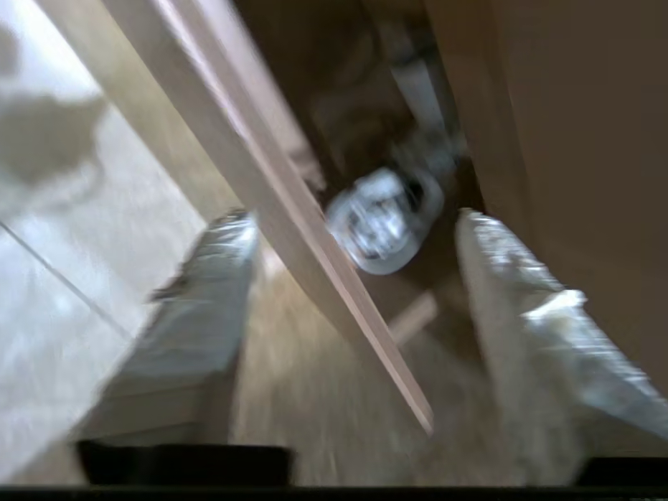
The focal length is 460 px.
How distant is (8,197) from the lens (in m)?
0.619

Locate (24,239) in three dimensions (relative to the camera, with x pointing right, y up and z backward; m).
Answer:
(-0.442, 0.016, -0.647)

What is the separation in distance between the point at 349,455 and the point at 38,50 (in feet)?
2.070

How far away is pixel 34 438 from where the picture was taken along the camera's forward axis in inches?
29.80

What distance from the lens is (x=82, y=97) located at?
0.622 m

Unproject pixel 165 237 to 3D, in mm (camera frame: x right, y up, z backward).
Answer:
(-276, 22, -752)

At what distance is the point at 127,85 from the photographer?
2.113ft

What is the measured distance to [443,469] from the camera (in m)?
0.491

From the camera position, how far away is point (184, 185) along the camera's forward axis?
73.7 centimetres

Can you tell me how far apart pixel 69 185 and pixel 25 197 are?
0.189 ft

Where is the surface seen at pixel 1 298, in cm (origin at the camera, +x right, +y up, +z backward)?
(-48.6, -7.0, -65.8)

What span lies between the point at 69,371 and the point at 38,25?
0.518 m

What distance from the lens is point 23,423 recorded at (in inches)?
29.03

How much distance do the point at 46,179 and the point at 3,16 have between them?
204mm

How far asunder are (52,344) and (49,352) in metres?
0.013

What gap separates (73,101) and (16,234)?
204mm

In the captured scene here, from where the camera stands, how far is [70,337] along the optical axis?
2.397 ft

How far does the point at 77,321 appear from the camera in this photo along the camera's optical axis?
728 millimetres
